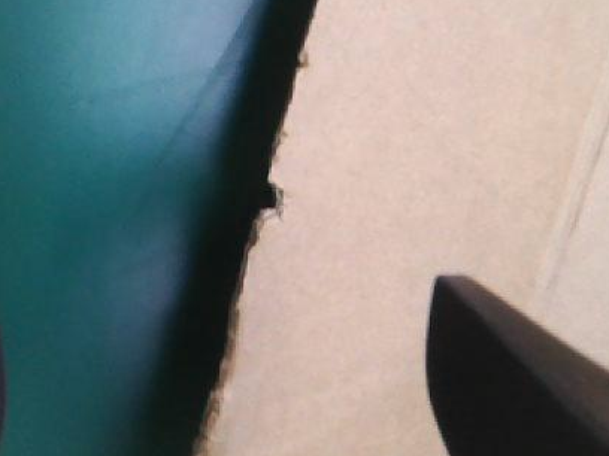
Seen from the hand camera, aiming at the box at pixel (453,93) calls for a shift up.
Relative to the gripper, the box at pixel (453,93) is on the right.
